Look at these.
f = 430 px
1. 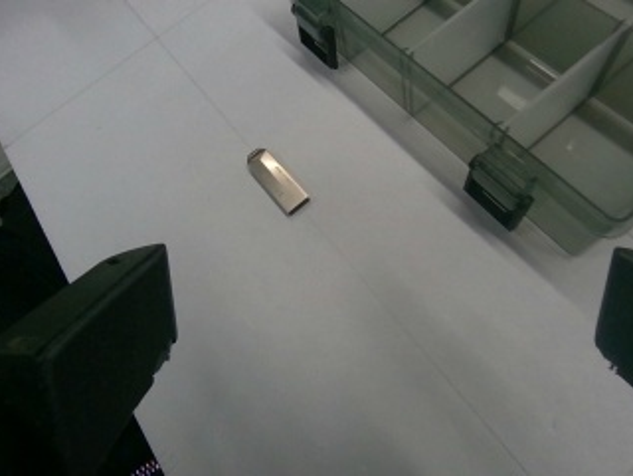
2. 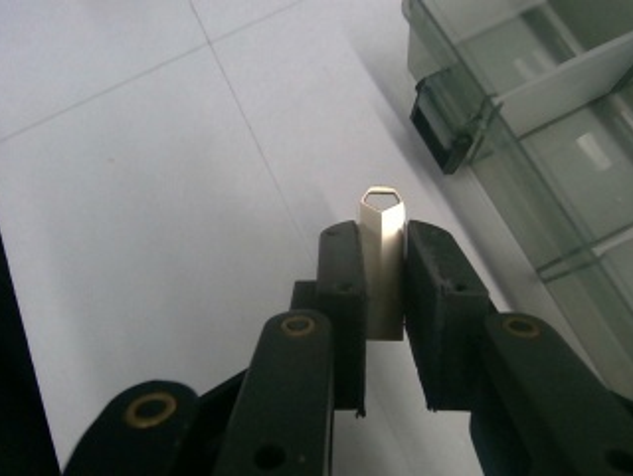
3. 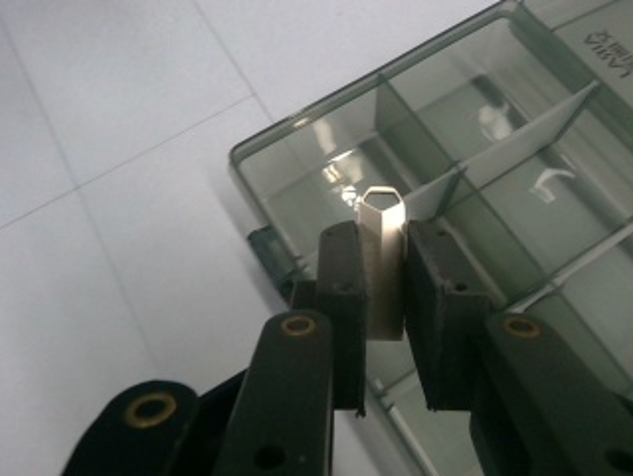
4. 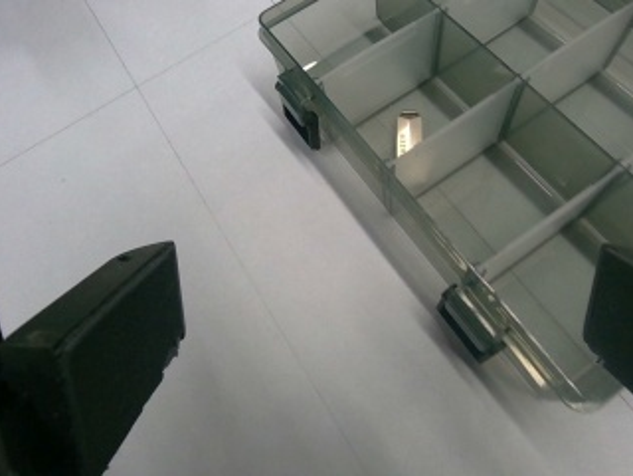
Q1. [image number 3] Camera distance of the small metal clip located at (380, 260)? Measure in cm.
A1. 9.1

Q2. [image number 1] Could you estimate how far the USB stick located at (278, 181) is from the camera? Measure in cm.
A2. 20.3

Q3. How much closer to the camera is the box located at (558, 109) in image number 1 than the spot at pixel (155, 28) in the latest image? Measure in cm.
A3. 9.1

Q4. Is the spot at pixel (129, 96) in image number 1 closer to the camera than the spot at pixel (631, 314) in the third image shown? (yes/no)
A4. No

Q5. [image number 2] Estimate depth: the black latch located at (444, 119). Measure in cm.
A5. 13.3

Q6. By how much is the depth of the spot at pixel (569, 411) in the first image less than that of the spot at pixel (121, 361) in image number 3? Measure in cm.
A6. 2.7

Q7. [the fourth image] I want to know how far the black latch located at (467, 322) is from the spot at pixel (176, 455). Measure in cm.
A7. 12.2

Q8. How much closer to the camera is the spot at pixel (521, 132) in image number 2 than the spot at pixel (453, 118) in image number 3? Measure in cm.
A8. 4.5

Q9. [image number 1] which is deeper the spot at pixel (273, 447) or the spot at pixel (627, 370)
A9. spot at pixel (273, 447)

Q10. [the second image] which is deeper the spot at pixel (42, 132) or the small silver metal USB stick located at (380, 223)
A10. spot at pixel (42, 132)

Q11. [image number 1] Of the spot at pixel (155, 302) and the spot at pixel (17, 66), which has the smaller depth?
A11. spot at pixel (155, 302)

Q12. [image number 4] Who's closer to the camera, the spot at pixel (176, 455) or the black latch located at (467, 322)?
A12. black latch located at (467, 322)

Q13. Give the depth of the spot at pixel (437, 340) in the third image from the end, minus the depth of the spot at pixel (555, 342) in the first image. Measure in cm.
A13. -8.5

